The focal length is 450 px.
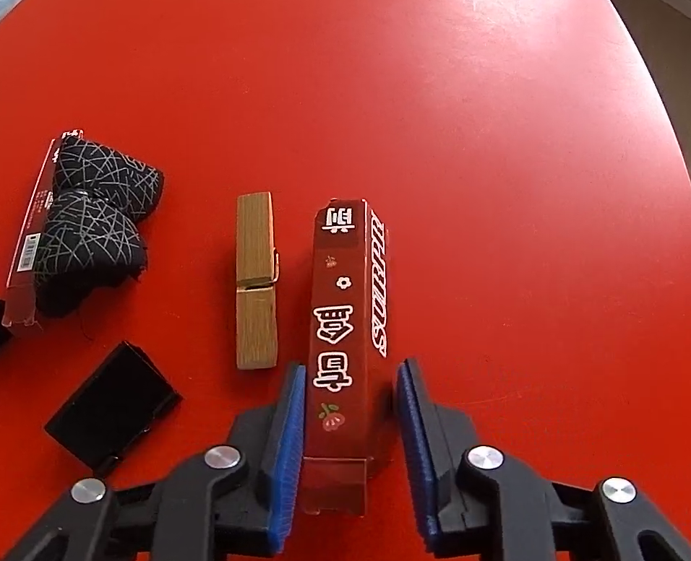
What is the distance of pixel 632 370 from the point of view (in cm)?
12.6

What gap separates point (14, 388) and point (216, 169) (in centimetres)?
11.9

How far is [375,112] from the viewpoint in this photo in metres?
0.179

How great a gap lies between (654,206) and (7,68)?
40.8 centimetres

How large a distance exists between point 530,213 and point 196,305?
0.124 metres

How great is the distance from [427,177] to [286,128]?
0.205 ft

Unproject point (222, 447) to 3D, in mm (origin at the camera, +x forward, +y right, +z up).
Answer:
(82, -25, -33)

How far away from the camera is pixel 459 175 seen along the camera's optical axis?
0.163m

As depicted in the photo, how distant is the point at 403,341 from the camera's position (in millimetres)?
135

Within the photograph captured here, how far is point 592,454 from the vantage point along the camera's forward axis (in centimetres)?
11.6

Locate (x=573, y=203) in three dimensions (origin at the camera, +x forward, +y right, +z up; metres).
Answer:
(0.156, 0.089, 0.029)

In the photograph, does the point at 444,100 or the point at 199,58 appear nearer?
the point at 444,100

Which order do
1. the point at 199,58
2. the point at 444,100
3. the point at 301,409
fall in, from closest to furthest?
the point at 301,409, the point at 444,100, the point at 199,58

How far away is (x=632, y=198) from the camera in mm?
156

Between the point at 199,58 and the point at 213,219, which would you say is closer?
the point at 213,219

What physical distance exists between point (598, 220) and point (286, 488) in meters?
0.146

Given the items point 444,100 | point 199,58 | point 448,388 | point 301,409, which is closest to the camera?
point 301,409

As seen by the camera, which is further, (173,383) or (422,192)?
(422,192)

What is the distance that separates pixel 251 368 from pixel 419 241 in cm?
7.0

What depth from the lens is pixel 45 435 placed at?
4.84 inches

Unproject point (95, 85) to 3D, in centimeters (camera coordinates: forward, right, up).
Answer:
(20.3, -14.0, 10.8)

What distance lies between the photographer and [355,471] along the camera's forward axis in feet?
0.341

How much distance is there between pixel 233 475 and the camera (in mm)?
76
